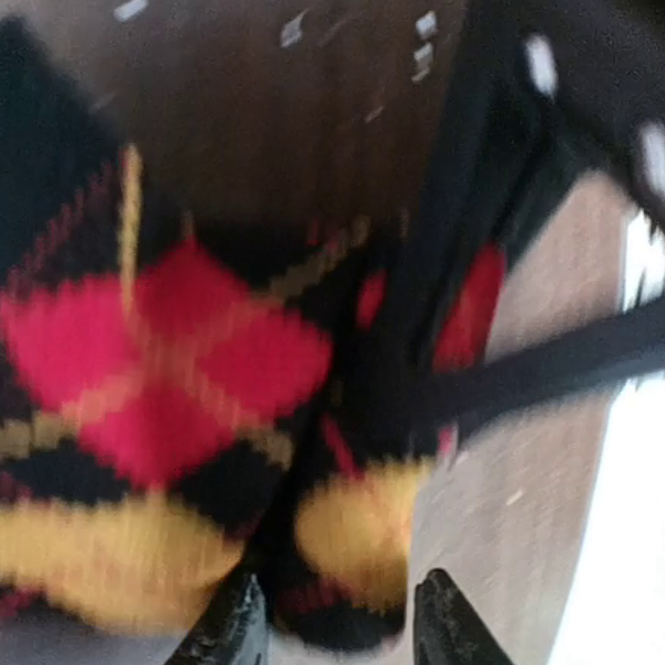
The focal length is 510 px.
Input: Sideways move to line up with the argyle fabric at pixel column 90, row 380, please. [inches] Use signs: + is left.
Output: 1.4
